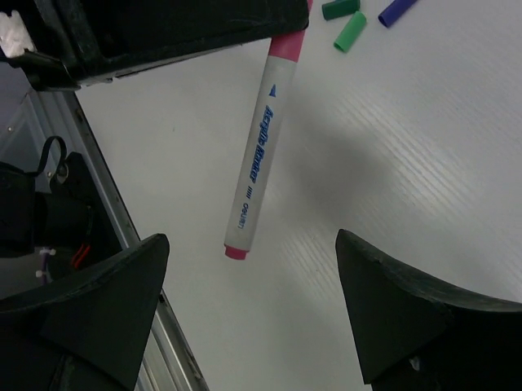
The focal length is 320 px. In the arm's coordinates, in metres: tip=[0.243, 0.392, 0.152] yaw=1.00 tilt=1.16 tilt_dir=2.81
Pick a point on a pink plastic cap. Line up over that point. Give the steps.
Pink plastic cap: at (238, 254)
Where the gripper would land: (251, 239)
Offset right in the image: about -0.004 m
Offset up in the image: about -0.007 m
Image right, in the arm's axes = (cos(yaw), sin(yaw)) = (cos(1.00), sin(1.00)) = (0.540, 0.841)
Image up, in the arm's axes = (-sin(yaw), cos(yaw)) = (-0.841, 0.540)
Move = offset right * image right + offset up * image up = -0.004 * (0.540, 0.841) + (-0.007) * (-0.841, 0.540) = (0.004, -0.007) m
Target = tip + move = (0.243, 0.392) + (0.004, -0.007) = (0.247, 0.385) m
Distance to move = sqrt(0.004^2 + (-0.007)^2) = 0.008 m
Lined up before the move (within 0.02 m)? 0.008 < 0.02, so yes
